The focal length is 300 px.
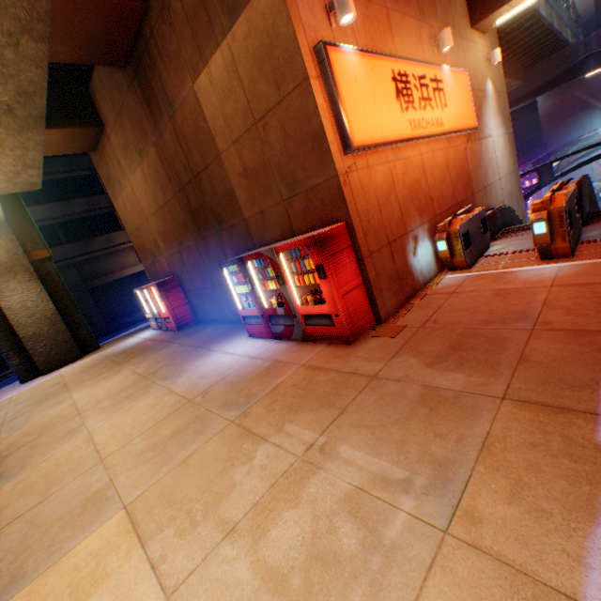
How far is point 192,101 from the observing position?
6.86 m

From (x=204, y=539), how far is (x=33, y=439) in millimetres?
6058

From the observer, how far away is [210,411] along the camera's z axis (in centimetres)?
480

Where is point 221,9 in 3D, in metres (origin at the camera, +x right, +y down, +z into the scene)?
(-1.40, -5.13, 5.30)

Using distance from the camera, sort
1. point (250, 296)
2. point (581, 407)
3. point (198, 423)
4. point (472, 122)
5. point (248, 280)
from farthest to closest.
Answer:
point (472, 122)
point (250, 296)
point (248, 280)
point (198, 423)
point (581, 407)

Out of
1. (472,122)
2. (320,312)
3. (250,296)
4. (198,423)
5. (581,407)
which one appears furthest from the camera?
(472,122)

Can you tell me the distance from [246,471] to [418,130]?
23.9 ft

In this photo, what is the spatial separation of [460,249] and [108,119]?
1181 centimetres

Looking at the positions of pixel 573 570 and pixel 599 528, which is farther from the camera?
pixel 599 528

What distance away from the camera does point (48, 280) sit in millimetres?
13062

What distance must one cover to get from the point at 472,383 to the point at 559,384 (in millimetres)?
741

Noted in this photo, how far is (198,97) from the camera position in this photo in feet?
21.8

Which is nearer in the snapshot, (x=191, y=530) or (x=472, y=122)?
(x=191, y=530)

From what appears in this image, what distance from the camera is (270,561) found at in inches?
90.0

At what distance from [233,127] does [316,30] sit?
232cm

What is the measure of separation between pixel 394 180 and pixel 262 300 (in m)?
3.77

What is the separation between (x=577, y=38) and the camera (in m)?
32.3

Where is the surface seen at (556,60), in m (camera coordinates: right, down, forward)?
(24.67, -23.13, 28.97)

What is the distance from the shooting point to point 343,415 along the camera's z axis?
3598 mm

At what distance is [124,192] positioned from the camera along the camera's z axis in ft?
39.1

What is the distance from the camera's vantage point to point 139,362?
9.23 m

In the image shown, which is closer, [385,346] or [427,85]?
[385,346]

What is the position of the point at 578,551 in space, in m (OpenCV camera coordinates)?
(1.61, 1.45, 1.74)
